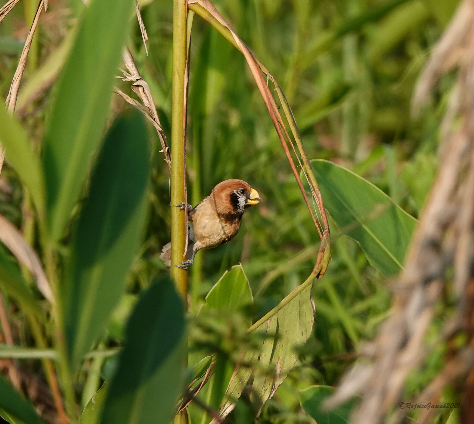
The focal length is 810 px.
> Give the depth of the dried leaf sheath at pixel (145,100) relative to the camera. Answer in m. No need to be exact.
Close to 0.73 meters.
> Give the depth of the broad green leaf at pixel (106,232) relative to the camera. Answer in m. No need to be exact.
Close to 0.60 meters.
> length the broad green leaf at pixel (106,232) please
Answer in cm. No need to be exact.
Maybe 19 centimeters.
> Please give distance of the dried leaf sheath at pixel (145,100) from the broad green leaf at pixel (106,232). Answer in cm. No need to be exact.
Roughly 17 centimeters in a straight line.
